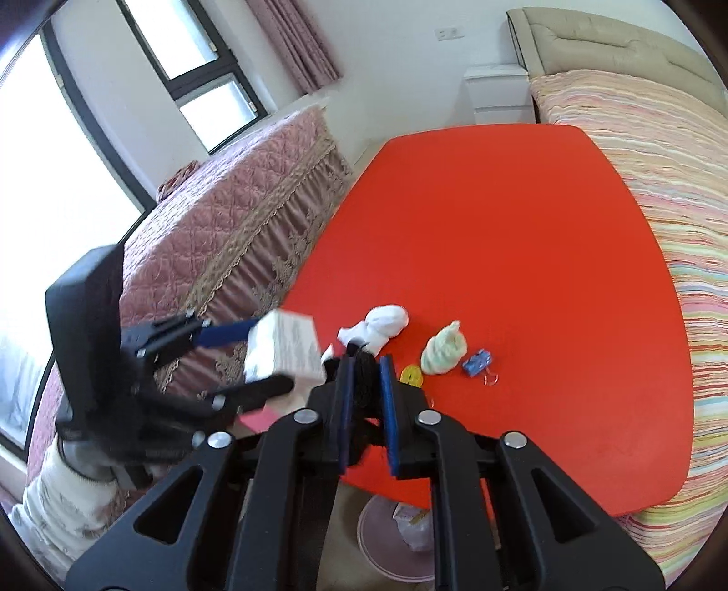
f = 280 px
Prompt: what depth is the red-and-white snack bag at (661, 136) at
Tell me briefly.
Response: The camera can't see the red-and-white snack bag from here.

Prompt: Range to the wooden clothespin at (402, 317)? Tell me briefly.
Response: There isn't a wooden clothespin in this view.

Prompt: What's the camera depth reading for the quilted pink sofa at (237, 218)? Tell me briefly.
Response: 486 mm from the camera.

